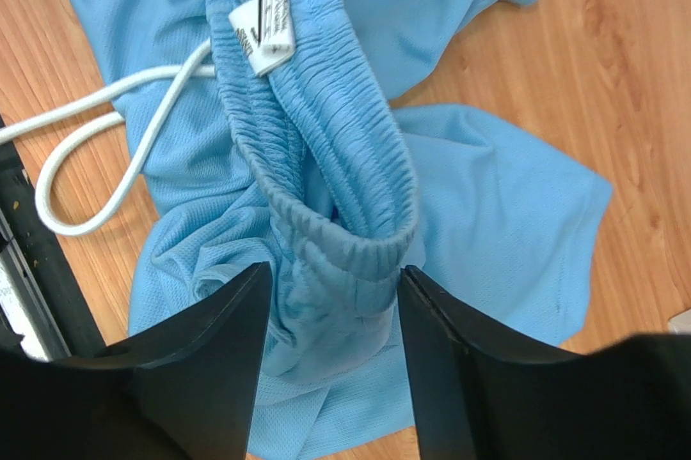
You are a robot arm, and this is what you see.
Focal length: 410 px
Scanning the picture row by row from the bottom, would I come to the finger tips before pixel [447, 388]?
No.
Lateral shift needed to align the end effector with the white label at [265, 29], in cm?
Left by 3.0 cm.
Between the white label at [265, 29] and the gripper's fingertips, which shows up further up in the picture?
The white label at [265, 29].
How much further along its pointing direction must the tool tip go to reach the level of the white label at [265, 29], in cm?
10.8 cm.
